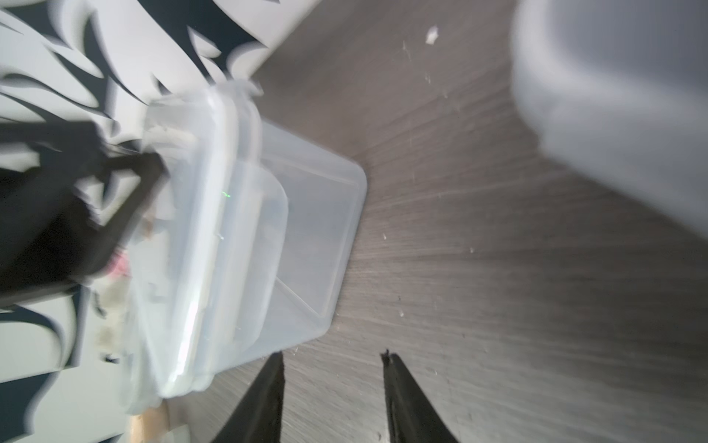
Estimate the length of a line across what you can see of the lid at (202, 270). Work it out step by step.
True span ≈ 14.5 cm
Edges: (185, 393), (228, 84)
Span in the image = √((228 - 185)² + (393 - 84)²) = 312 px
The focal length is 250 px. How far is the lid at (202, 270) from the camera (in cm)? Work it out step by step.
Distance = focal length × true span / span in the image = 250 × 14.5 / 312 = 11.6 cm
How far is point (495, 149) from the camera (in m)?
0.129
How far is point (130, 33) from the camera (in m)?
0.327
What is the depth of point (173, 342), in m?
0.126
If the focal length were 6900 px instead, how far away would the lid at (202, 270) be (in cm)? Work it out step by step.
Distance = focal length × true span / span in the image = 6900 × 14.5 / 312 = 320.7 cm
